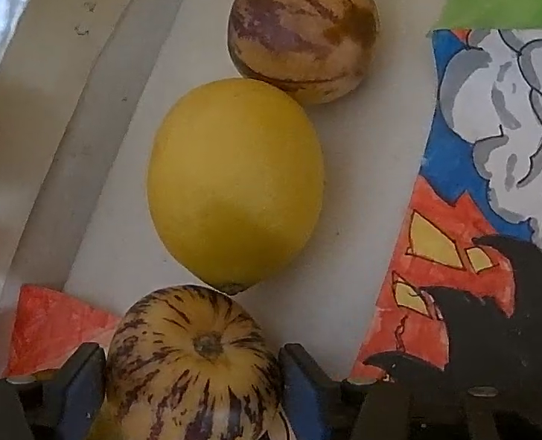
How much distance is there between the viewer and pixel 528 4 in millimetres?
157

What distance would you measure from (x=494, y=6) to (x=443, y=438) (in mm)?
139

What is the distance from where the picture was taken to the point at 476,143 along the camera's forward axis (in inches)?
6.26

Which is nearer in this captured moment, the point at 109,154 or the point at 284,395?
the point at 284,395

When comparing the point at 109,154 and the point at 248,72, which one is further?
the point at 109,154

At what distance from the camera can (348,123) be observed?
18.7 centimetres

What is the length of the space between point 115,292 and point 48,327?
0.119 feet

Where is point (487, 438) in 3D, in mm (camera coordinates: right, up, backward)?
(33, -32, -74)

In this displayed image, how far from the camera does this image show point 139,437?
124mm

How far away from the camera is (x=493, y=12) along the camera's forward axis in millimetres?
164

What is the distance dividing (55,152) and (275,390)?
0.509ft

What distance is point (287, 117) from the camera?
0.15 m

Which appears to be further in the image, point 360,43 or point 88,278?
point 88,278

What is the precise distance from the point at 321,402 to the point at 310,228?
7.2 cm

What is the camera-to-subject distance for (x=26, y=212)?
0.22 meters

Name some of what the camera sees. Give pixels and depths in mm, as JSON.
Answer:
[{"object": "striped fruit", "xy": [193, 378], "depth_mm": 124}]

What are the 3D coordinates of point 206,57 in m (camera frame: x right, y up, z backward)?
(-0.027, 0.071, -0.236)

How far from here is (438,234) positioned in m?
0.16
